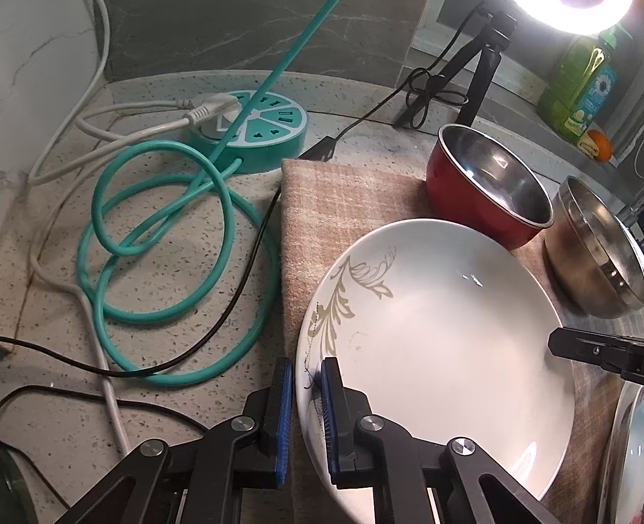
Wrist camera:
Taking depth into account, the checked mat near [327, 210] and the lamp tripod near [486, 65] are 23.9 centimeters apart.
The depth of the white plate near [433, 345] is 15.8 centimeters.
Measured from the camera, the lamp tripod near [486, 65] is 21.9 centimeters away.
The distance between the lens and the teal power strip near [259, 123] is 24.9 centimeters.
distance from the teal power strip near [259, 123] to the white plate near [433, 345] is roughly 23.2 centimeters
Relative to the camera, the spot at [297, 173] sits at a depth of 20.2 centimeters.
